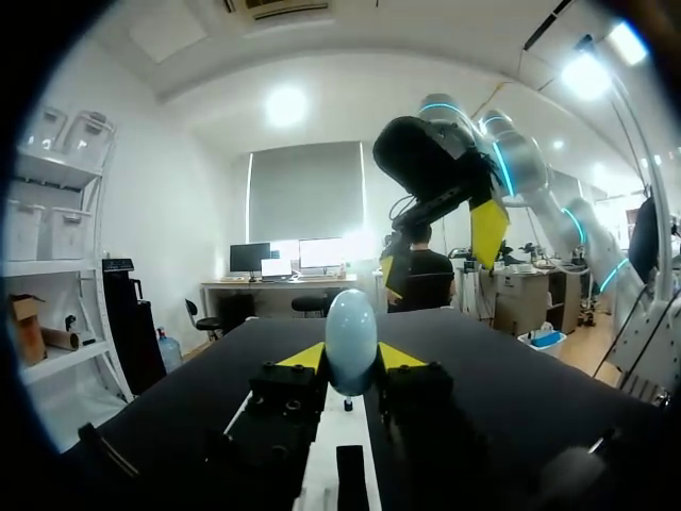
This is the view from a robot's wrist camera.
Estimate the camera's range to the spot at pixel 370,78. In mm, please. 1503 millimetres
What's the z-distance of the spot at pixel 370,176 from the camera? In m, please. 2.750 metres
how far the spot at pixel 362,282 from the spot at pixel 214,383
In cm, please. 236.8 centimetres
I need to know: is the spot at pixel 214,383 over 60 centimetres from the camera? nope
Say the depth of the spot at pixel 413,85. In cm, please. 157.1 centimetres
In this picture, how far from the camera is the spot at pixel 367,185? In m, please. 2.748 metres
